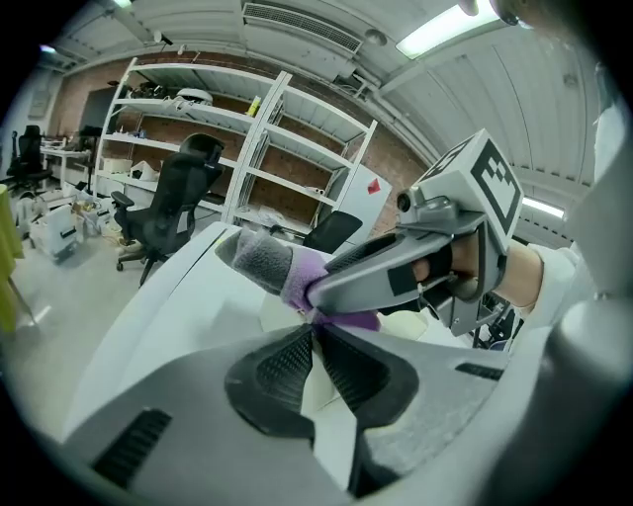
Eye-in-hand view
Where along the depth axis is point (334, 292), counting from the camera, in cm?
about 9.7 centimetres
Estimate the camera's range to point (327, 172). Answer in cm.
about 196.0 centimetres
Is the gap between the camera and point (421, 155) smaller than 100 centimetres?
no
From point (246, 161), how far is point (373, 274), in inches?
about 59.1 inches
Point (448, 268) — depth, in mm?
about 94 millimetres
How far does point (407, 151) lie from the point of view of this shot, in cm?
about 211.0 centimetres
